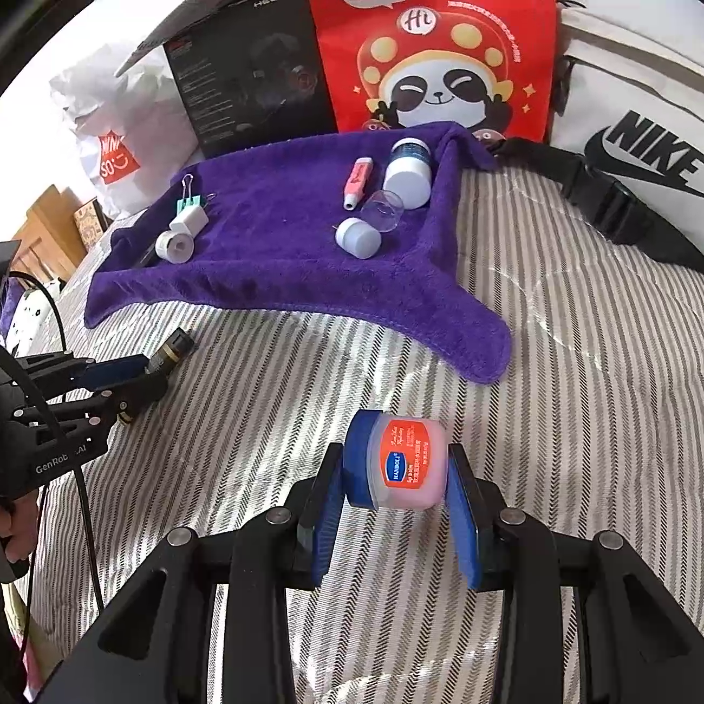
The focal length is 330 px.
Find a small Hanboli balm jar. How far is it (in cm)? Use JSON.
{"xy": [396, 458], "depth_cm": 10.6}
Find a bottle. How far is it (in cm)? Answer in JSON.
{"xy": [408, 172], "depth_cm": 20.9}
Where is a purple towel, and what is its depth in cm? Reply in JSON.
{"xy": [267, 250], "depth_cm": 23.3}
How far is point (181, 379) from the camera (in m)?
0.187
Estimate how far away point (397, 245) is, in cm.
21.6
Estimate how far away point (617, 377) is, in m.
0.155
